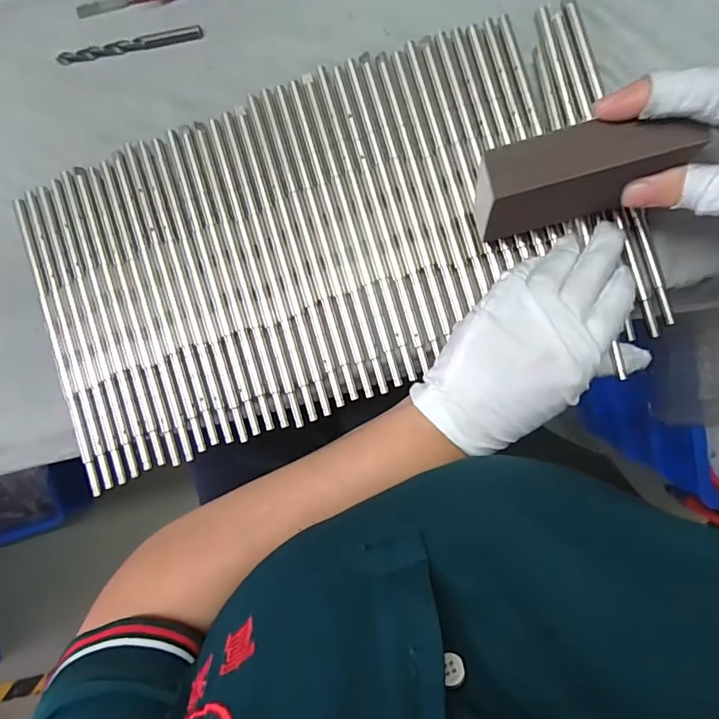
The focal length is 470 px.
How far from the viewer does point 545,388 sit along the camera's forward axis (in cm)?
25.0

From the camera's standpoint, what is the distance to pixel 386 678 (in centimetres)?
16.7

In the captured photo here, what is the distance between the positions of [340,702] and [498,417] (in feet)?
0.505

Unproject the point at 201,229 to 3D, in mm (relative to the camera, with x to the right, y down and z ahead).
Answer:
(-106, -88, 320)

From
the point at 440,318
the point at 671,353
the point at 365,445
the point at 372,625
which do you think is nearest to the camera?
the point at 372,625

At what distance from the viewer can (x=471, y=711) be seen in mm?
156

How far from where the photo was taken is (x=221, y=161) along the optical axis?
0.320 m

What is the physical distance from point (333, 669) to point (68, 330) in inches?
11.05

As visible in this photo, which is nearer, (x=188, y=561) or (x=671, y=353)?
(x=188, y=561)

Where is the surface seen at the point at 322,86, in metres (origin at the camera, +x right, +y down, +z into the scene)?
(-0.024, -0.179, 0.311)

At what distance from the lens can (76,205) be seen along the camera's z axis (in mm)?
327

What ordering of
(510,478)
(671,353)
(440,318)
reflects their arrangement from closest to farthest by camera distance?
(510,478) → (440,318) → (671,353)

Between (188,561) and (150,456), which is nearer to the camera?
(188,561)

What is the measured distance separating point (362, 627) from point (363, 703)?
1.02 inches

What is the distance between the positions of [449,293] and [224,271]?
5.89 inches

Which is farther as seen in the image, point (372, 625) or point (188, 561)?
point (188, 561)

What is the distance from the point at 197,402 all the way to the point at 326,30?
26.4cm

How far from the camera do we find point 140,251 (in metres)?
0.324

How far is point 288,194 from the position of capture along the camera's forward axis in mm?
314

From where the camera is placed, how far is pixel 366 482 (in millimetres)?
262

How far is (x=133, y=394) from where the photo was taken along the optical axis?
12.80 inches

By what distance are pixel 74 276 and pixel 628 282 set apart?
1.175ft

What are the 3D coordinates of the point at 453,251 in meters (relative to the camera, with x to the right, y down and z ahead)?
(0.060, -0.069, 0.303)
